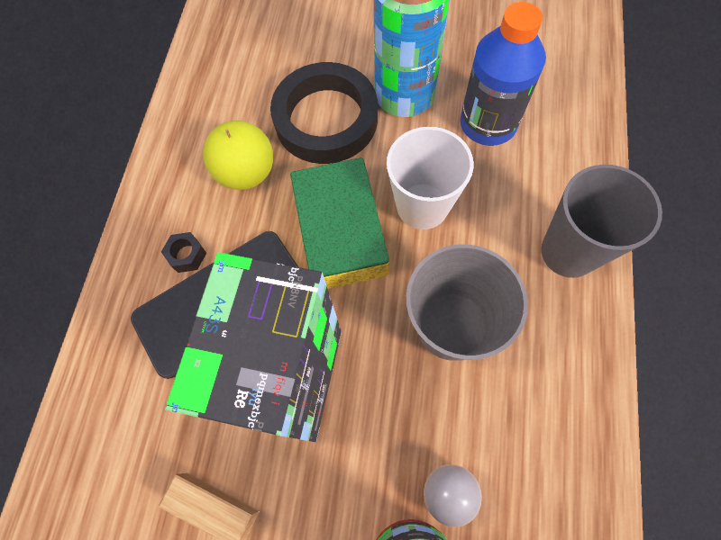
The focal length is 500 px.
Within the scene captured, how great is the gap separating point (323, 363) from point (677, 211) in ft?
3.914

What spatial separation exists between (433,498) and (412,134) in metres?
0.288

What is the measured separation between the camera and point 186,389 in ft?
0.898

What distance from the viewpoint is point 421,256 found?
46.4 cm

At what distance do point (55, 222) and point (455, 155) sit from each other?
3.983ft

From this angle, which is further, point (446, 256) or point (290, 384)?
point (446, 256)

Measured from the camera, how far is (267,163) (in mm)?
465

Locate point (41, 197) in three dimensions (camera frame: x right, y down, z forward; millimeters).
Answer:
(-839, -191, 1307)

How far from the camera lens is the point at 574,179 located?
383mm

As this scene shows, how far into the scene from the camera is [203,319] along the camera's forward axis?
287 millimetres

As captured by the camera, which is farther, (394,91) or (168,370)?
(394,91)

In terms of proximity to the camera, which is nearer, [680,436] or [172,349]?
[172,349]

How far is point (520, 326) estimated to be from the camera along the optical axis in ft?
1.172

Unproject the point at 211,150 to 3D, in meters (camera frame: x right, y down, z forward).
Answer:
(-0.135, -0.108, 0.449)

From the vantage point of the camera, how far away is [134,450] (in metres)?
0.413

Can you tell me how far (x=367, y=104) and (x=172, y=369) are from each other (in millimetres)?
311

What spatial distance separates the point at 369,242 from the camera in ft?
1.404
